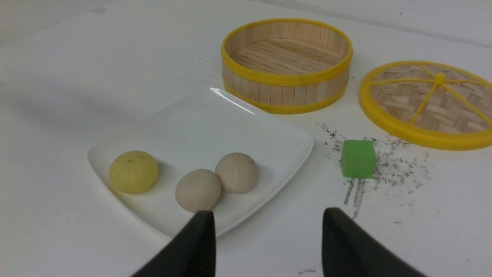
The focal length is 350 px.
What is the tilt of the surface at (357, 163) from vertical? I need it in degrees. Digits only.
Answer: 8
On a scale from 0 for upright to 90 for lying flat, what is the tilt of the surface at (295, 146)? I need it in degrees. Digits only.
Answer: 59
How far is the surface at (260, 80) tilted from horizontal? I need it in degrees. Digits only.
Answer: 83
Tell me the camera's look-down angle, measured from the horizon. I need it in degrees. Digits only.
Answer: 40
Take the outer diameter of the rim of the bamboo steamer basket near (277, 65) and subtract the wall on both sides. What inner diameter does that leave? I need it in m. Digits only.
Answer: 0.210
